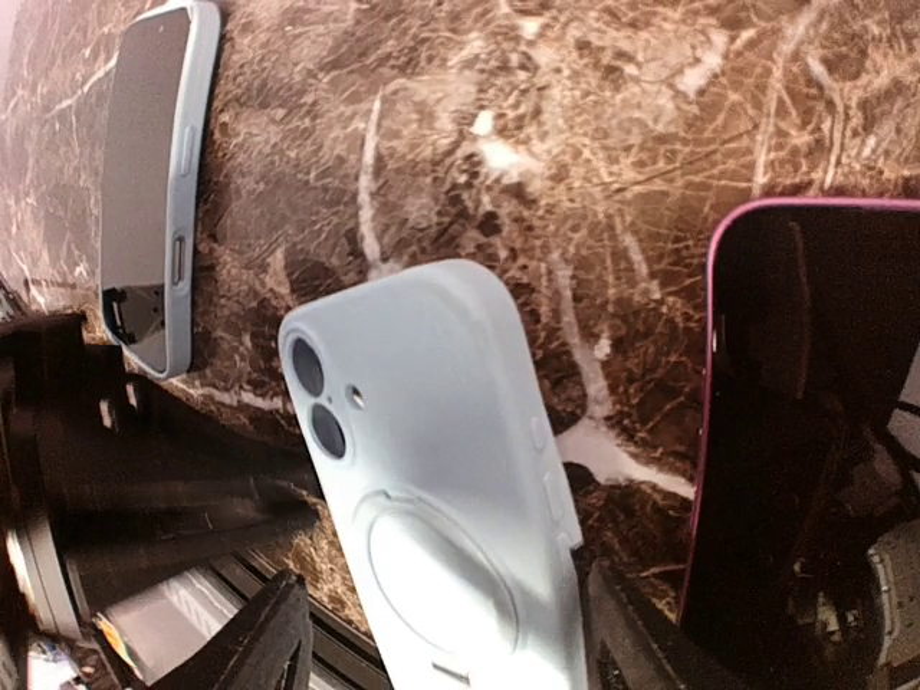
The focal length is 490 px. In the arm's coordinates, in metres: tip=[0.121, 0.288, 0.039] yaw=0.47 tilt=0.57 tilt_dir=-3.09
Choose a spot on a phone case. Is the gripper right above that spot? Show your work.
Phone case: pixel (442, 475)
Going straight down, the gripper lands at: (478, 563)
Gap right in the image ≈ -0.010 m
Gap up in the image ≈ 0.021 m
Image right, in the arm's axes = (cos(yaw), sin(yaw)) = (cos(0.47), sin(0.47)) = (0.892, 0.453)
Image up, in the arm's axes = (-sin(yaw), cos(yaw)) = (-0.453, 0.892)
Move = gap right × image right + gap up × image up = -0.010 × (0.892, 0.453) + 0.021 × (-0.453, 0.892) = (-0.018, 0.014) m
Target = tip + move = (0.121, 0.288) + (-0.018, 0.014) = (0.103, 0.302) m
Length of the move = √((-0.018)² + 0.014²) = 0.023 m
Lined up (within 0.02 m)? 0.023 ≥ 0.02, so no
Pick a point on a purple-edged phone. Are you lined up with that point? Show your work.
Purple-edged phone: pixel (802, 582)
Going straight down, the gripper lands at: (478, 563)
Gap right in the image ≈ 0.072 m
Gap up in the image ≈ 0.006 m (as if seen from straight overhead; perspective puts the point's pixel below the landing spot)
Image right, in the arm's axes = (cos(yaw), sin(yaw)) = (cos(0.47), sin(0.47)) = (0.892, 0.453)
Image up, in the arm's axes = (-sin(yaw), cos(yaw)) = (-0.453, 0.892)
Move = gap right × image right + gap up × image up = 0.072 × (0.892, 0.453) + 0.006 × (-0.453, 0.892) = (0.062, 0.038) m
Target = tip + move = (0.121, 0.288) + (0.062, 0.038) = (0.183, 0.326) m
Length of the move = √(0.062² + 0.038²) = 0.073 m
Lined up (within 0.02 m)? 0.073 ≥ 0.02, so no
